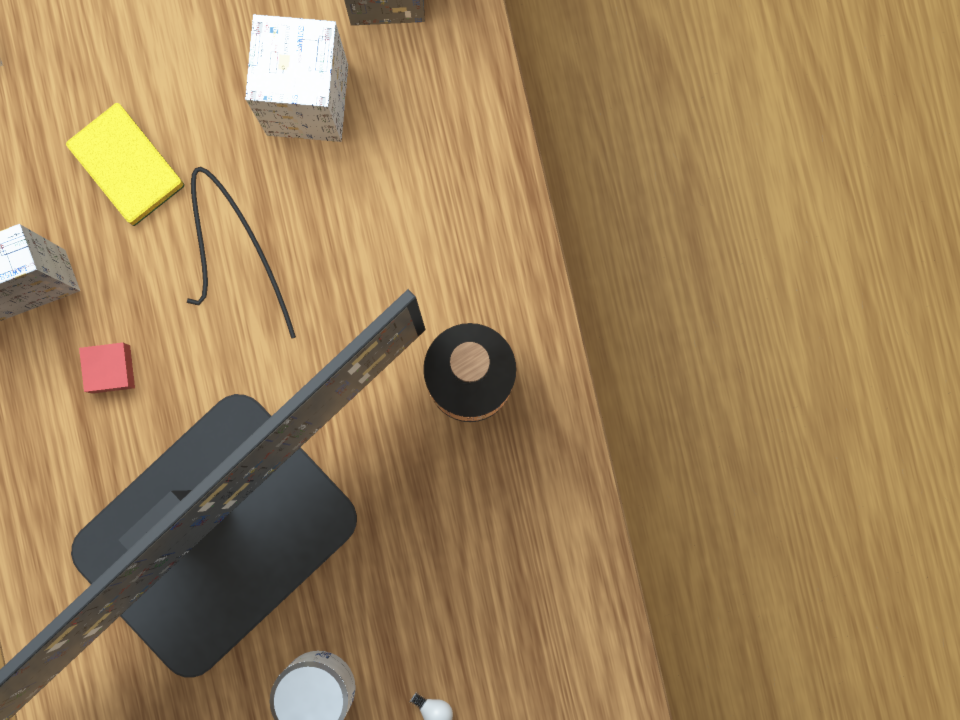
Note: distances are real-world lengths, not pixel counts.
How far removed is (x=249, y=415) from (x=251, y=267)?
135mm

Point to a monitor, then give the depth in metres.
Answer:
[233, 552], 1.907 metres

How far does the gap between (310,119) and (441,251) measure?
187 mm

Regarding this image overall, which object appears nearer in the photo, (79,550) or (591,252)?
(79,550)

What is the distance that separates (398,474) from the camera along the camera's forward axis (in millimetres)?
1922

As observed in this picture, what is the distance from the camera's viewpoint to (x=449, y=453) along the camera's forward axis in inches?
75.71

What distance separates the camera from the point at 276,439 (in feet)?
5.04

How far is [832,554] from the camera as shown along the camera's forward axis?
255.7 centimetres

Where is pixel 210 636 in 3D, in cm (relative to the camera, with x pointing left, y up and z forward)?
(24.0, -24.7, 190.3)

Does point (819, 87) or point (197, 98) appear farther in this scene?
point (819, 87)

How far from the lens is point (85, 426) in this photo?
1923 mm

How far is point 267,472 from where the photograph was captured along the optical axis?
5.656 ft

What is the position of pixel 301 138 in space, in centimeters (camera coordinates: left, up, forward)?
(16.2, 20.1, 193.7)

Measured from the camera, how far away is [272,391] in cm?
192.5

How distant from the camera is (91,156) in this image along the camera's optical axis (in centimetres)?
190.8

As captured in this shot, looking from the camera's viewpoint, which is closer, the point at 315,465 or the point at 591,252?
the point at 315,465

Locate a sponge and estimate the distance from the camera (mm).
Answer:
[125,164], 1908 mm

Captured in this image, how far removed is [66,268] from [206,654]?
36.6 centimetres

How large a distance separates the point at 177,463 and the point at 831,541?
95.5 cm
